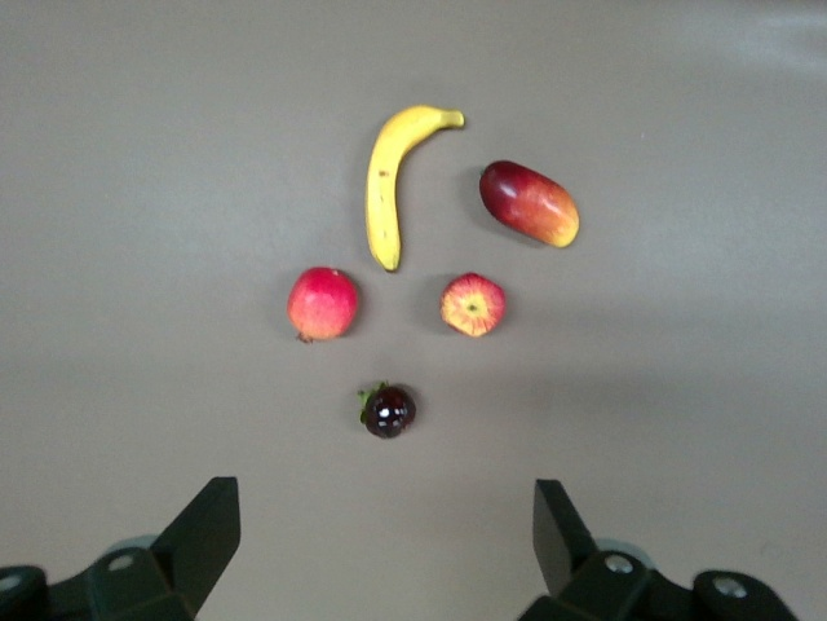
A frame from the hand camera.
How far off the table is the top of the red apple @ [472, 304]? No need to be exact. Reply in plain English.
It reaches 6 centimeters.
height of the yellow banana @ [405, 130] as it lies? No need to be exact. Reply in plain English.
Its top is 4 centimeters up.
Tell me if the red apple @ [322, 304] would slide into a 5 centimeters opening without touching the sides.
No.
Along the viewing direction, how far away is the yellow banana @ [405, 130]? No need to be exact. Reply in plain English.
Maybe 54 centimeters.
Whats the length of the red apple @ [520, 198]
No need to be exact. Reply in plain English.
Around 12 centimeters long.
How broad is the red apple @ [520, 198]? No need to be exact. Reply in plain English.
Something like 6 centimeters.
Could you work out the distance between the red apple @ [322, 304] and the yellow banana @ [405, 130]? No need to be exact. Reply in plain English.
I get 21 centimeters.
